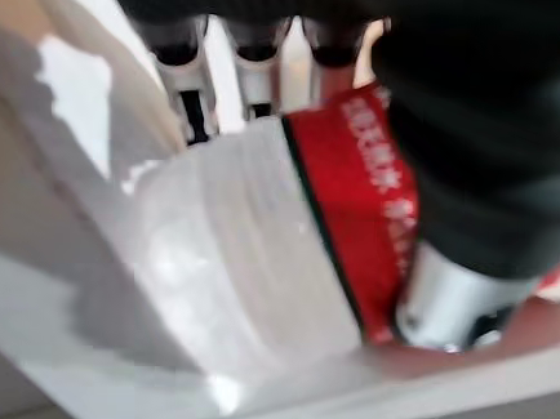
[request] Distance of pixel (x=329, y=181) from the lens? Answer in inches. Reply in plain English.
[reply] From the lens, pixel (x=329, y=181) is about 3.6 inches away.
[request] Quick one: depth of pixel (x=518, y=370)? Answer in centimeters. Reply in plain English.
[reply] Looking through the camera, pixel (x=518, y=370) is about 9.2 centimeters away.
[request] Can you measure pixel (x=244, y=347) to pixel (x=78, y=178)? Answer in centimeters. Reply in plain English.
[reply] Taking depth into account, pixel (x=244, y=347) and pixel (x=78, y=178) are 5.4 centimeters apart.
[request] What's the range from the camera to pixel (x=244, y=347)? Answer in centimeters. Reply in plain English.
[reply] The camera is separated from pixel (x=244, y=347) by 9.7 centimeters.
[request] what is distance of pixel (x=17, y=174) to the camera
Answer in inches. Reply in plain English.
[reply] Relative to the camera, pixel (x=17, y=174) sits at a depth of 3.4 inches.
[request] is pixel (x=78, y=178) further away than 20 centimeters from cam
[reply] no
